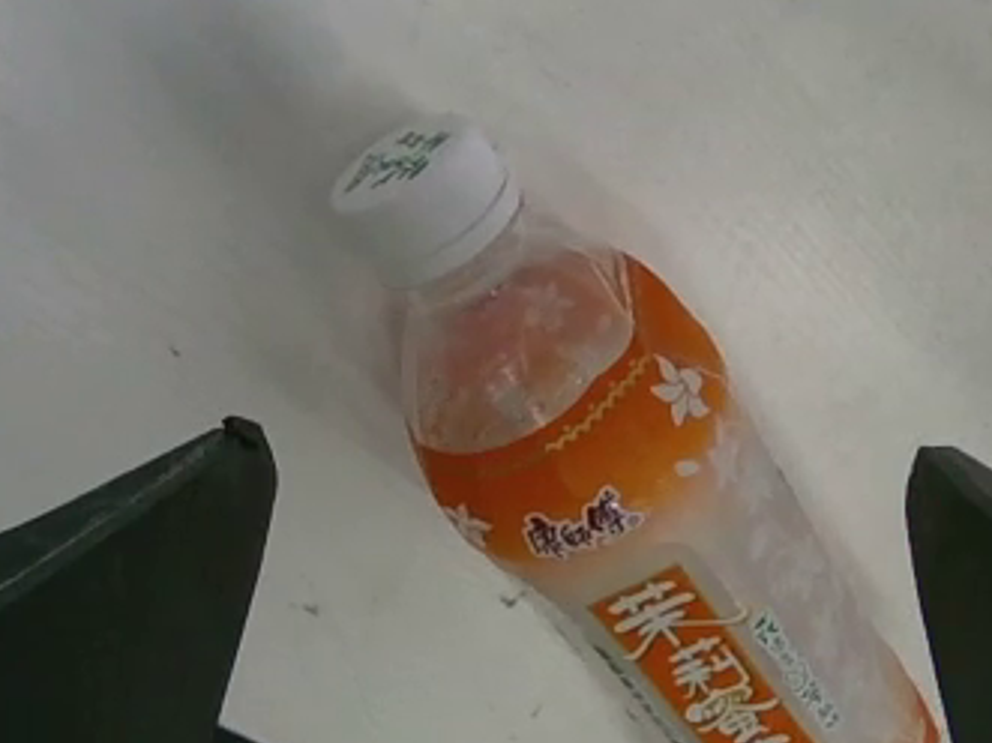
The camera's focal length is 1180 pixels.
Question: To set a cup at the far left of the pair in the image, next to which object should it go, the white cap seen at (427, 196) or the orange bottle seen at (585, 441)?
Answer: the white cap

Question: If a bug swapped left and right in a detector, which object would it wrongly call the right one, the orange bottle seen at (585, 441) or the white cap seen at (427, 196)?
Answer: the white cap

